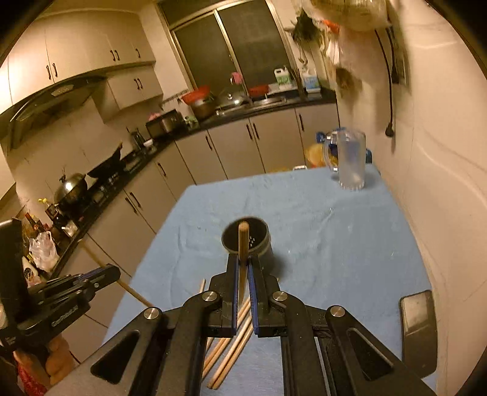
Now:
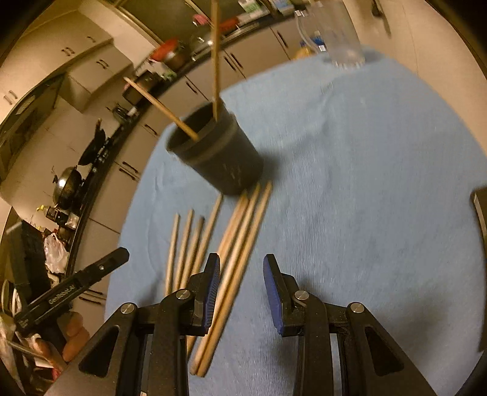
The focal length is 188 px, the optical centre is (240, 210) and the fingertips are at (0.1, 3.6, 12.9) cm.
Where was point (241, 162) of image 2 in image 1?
[265, 262]
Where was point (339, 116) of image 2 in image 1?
[330, 239]
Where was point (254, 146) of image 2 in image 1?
[272, 247]
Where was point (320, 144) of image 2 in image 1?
[313, 260]
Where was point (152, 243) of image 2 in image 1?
[175, 293]
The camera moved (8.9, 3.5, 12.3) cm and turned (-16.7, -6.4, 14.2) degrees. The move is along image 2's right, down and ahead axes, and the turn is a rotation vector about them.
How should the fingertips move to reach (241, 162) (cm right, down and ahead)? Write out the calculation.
Match in image 1: (265, 262)
Lens distortion: small
With the camera's turn undone = (265, 262) rotated by (16.7, 6.4, -14.2) degrees = (291, 197)
Parallax in x = 291 - 241 = 50 px
Pixels from centre = 291 - 240 = 51 px
Depth = (focal length × move right - pixels from centre × move ahead) / parallax = (188 × 8.9 - 51 × 12.3) / 50 = (1673.2 - 627.3) / 50 = 1045.9 / 50 = 20.9 cm
Right of the camera = (x - centre x) × depth / focal length = (241 - 240) × 20.9 / 188 = 0.1 cm
Down from the camera = (y - centre y) × depth / focal length = (162 - 210) × 20.9 / 188 = -5.3 cm
From the fingertips = (right, down, depth) - fingertips = (0.1, -5.3, 20.9) - (0.1, 3.6, 12.9) = (0.0, -8.9, 8.0) cm
Between the fingers? no
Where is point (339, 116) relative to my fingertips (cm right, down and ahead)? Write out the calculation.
Match in image 1: (330, 239)
Lens distortion: too large to triangulate
Estimated depth ≈ 20.5 cm
Right of the camera ≈ 13.5 cm
Down from the camera ≈ -12.7 cm
From the fingertips = (right, down, depth) - fingertips = (13.5, -12.7, 20.5) - (0.1, 3.6, 12.9) = (13.4, -16.3, 7.6) cm
Between the fingers? no
